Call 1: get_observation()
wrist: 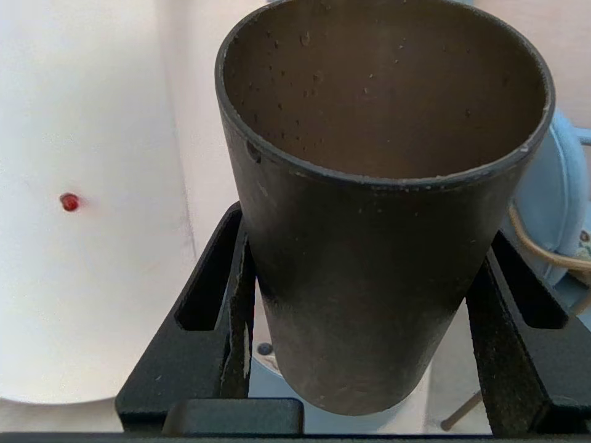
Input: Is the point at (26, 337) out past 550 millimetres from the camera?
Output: No.
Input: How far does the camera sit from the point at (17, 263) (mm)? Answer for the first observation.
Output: Roughly 200 millimetres.
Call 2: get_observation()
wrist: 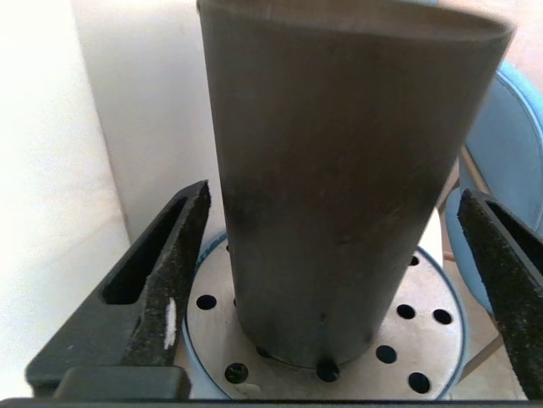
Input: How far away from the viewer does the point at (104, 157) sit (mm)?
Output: Roughly 128 millimetres.
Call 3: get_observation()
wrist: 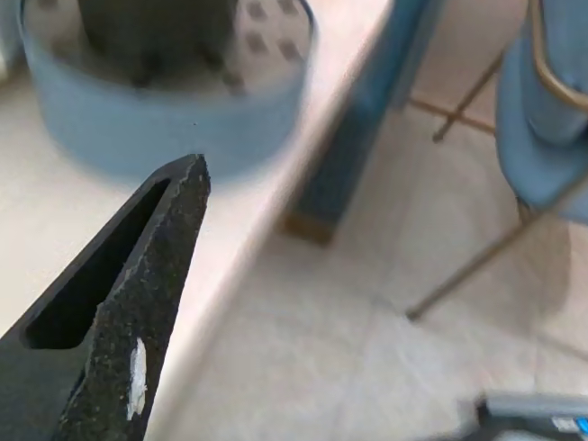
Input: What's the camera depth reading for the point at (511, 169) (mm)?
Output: Roughly 870 millimetres.
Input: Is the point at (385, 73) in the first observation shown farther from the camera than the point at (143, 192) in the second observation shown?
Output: No.
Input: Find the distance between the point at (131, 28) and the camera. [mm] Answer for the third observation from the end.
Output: Roughly 153 millimetres.
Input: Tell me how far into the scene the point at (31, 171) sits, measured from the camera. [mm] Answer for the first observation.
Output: Roughly 169 millimetres.
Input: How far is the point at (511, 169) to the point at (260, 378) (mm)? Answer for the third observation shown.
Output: Roughly 585 millimetres.
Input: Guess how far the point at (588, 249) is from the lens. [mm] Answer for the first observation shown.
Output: Roughly 642 millimetres.
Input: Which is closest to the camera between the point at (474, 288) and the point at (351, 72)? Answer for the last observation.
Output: The point at (351, 72).
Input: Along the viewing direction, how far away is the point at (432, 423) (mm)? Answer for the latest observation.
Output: Roughly 1080 millimetres.
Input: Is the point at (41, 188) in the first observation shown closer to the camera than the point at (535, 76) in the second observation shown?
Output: Yes.
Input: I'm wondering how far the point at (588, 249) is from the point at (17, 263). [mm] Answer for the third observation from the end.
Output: Roughly 768 millimetres.
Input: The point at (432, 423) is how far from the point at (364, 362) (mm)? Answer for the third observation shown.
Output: Roughly 169 millimetres.
